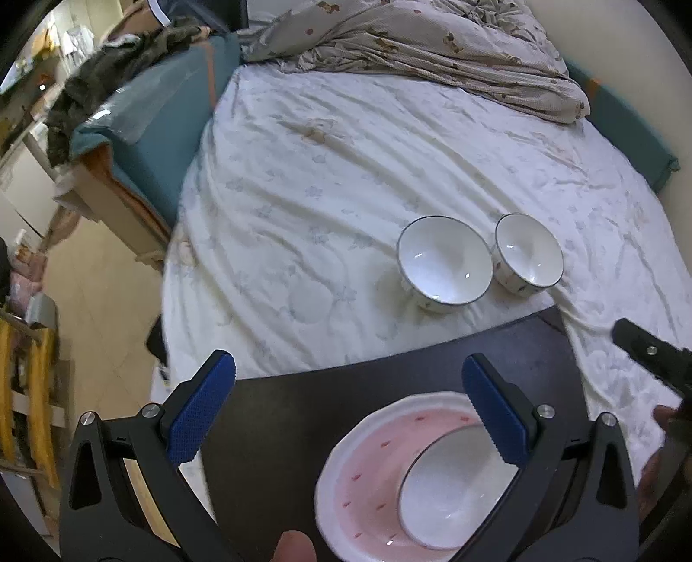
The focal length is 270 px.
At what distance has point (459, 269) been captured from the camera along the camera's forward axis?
317 mm

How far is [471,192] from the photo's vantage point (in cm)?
37.8

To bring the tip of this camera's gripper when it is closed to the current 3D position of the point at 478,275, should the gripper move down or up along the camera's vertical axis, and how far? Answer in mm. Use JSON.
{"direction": "up", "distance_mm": 37}

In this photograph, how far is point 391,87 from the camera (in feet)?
1.915

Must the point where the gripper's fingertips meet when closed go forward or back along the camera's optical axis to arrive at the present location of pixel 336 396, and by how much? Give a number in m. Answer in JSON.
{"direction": "forward", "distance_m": 0.119}

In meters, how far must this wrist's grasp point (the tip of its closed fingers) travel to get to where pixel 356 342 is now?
0.153

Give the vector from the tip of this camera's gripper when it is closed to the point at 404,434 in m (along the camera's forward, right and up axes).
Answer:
(0.081, 0.052, -0.110)

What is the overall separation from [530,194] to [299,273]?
1.337 ft

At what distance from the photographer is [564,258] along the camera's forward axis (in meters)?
0.309

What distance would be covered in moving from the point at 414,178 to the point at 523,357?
0.981 ft

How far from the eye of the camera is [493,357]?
26.6 cm

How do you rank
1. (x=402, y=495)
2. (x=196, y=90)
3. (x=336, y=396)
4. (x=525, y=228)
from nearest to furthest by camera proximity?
(x=402, y=495) → (x=336, y=396) → (x=525, y=228) → (x=196, y=90)

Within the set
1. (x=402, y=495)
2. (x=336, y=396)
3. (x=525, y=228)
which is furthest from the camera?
(x=525, y=228)

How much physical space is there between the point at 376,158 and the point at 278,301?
0.277m

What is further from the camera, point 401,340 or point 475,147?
point 475,147

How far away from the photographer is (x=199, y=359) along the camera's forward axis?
0.854 feet

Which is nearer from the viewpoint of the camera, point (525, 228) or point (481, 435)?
point (481, 435)

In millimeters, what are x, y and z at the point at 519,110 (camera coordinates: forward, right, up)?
(560, 516, 502)

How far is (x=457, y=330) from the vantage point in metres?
0.285

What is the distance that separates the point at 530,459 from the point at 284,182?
0.408 m

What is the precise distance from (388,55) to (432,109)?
310 mm

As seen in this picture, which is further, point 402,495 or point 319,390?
point 319,390

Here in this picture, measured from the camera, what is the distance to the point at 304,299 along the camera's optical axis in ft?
0.992

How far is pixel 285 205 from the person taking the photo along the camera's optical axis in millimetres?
358

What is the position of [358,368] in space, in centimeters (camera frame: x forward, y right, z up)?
(26.5, 1.1, -9.5)

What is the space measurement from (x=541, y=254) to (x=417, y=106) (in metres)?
0.432

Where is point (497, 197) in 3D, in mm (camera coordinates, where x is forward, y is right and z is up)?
(369, 241, 130)
